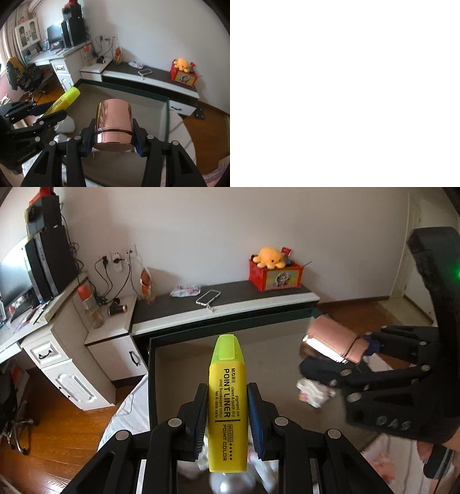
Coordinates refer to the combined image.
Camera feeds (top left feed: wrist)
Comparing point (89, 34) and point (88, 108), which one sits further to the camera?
point (89, 34)

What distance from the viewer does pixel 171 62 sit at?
0.865 m

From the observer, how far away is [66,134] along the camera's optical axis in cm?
19.8

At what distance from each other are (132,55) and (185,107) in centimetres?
92.6

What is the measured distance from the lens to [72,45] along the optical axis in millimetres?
816

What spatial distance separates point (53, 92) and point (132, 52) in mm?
1538

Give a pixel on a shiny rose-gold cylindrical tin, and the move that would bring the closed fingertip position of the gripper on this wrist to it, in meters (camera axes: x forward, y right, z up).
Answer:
[113, 126], offset (-0.046, -0.001, 0.009)

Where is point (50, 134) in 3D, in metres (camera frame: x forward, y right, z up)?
(0.171, -0.161, -0.093)

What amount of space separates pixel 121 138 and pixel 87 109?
20.1 centimetres

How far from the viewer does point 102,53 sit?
3.687ft

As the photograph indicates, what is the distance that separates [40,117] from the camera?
88mm

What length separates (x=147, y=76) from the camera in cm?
88.5

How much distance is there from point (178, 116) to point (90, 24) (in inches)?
51.91

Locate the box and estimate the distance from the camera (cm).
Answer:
[167,115], 18.1 cm

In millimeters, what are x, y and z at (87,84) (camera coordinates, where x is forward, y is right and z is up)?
(282, -84, 44)

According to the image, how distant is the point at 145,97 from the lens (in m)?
0.232

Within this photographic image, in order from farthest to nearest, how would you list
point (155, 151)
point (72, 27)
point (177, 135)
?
point (72, 27) > point (177, 135) > point (155, 151)

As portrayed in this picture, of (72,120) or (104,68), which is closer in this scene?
(72,120)

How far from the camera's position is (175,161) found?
4.2 centimetres
